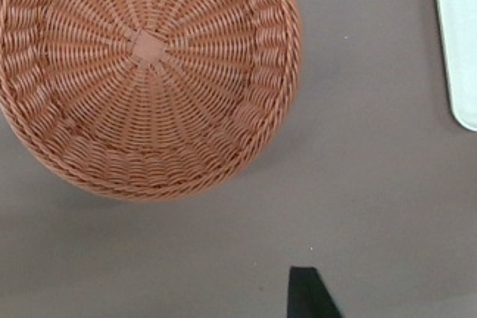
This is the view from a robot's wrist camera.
The straight-line distance between the gripper tips and the basket at 143,43 is 420 millimeters.
